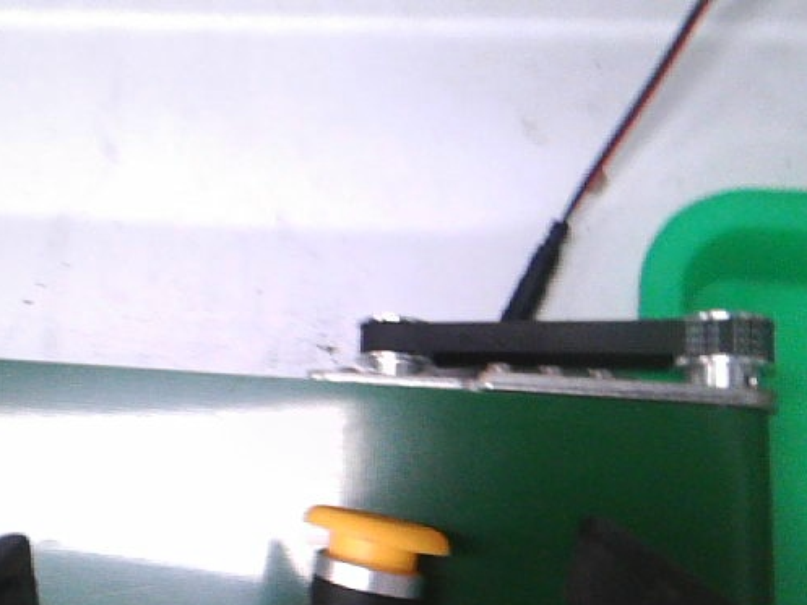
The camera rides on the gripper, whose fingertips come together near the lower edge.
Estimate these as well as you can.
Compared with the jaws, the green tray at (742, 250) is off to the right.
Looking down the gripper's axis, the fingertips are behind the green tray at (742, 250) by 17.5 centimeters.
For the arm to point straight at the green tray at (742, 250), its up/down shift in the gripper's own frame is 1.3 centimeters up.
